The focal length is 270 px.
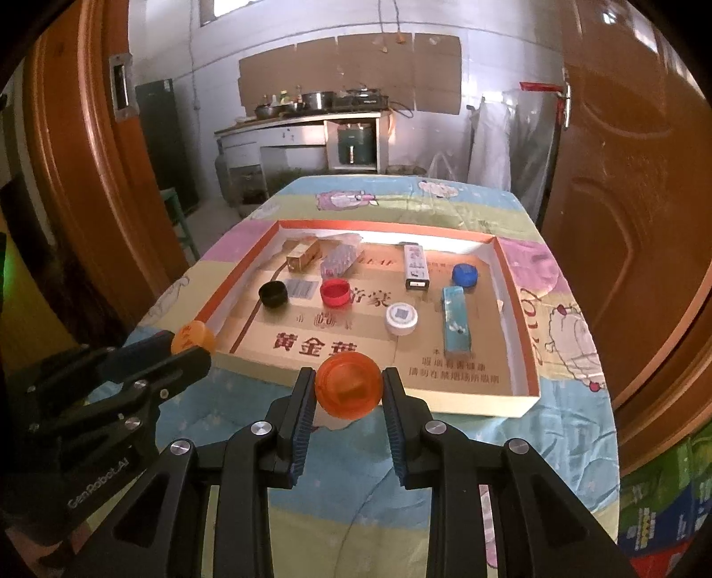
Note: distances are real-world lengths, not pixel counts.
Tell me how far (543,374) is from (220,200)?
2.906 meters

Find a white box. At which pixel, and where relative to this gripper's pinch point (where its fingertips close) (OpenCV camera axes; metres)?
[416,267], offset (0.070, -0.077, 0.163)

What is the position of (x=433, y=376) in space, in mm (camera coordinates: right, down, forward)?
(66, 59, 210)

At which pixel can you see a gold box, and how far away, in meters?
[305, 254], 0.323 meters

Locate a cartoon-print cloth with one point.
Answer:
(363, 474)

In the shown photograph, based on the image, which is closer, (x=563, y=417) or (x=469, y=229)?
(x=563, y=417)

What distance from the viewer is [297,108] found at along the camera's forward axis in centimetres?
140.6

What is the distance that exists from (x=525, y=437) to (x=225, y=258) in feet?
1.348

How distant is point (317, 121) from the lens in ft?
4.642

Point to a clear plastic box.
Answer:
(341, 259)

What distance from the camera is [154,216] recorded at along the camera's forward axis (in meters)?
0.286

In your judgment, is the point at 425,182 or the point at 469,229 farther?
the point at 425,182

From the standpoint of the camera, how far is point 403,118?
165.2 centimetres

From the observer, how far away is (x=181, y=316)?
0.281 m

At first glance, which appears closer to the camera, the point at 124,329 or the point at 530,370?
the point at 530,370

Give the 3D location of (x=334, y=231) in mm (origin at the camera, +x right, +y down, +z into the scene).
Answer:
(-22, -97, 360)

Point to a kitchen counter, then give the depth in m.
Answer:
(303, 129), 1.454 m

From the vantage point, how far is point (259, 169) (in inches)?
68.87

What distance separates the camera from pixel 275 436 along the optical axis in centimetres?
7.7

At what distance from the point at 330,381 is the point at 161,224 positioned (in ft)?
1.135

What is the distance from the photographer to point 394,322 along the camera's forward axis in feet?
0.779

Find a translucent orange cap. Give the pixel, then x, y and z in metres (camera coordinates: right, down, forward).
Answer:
[348, 385], at (-0.001, 0.035, 0.114)

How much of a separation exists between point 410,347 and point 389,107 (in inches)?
78.72
